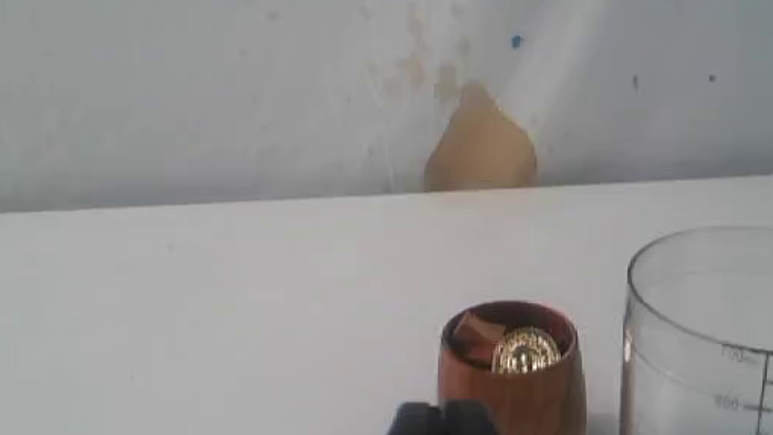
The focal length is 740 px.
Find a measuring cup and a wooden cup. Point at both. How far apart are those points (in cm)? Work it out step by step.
Measuring cup: pixel (760, 416), depth ~ 23.5 cm
Wooden cup: pixel (510, 393), depth ~ 34.0 cm
Gap in the image plane ~ 6.8 cm
Depth gap = 34.0 - 23.5 = 10.5 cm
Total distance = sqrt(gap in the image plane**2 + depth gap**2) = sqrt(6.8**2 + 10.5**2) = 12.5 cm
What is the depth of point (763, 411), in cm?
23.3
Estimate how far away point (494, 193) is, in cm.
74.5
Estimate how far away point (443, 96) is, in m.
0.734
